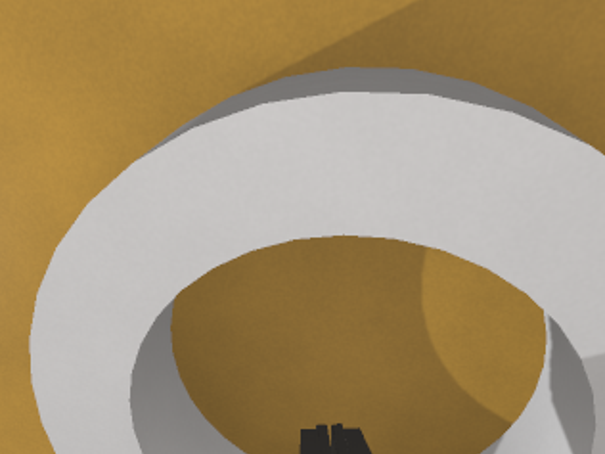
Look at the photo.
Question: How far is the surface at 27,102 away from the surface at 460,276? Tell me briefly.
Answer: Around 8.6 cm.

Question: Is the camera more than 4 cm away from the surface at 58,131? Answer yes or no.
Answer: yes

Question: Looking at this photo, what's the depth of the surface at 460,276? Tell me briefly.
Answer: I'd say 10.2 cm.

